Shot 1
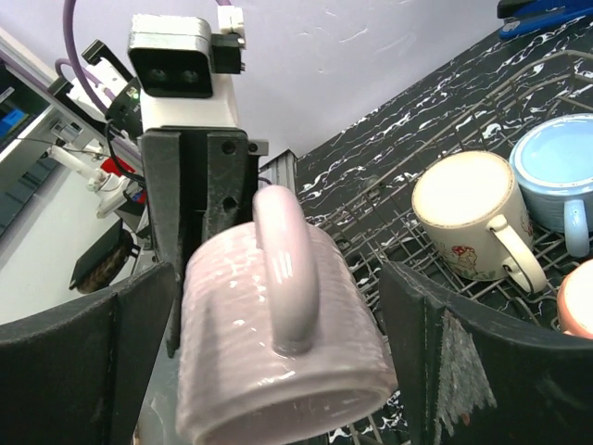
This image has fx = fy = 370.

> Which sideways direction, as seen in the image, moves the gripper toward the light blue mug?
right
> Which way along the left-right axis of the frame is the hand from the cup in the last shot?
left
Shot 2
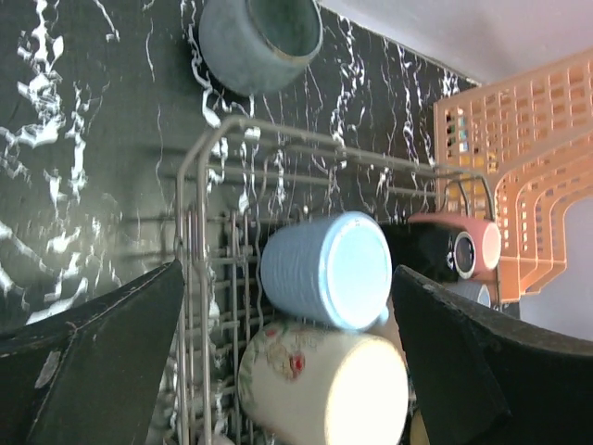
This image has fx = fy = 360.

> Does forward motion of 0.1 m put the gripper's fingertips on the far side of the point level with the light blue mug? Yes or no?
yes
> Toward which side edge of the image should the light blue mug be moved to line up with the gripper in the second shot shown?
left
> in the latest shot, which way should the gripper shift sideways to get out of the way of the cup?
left
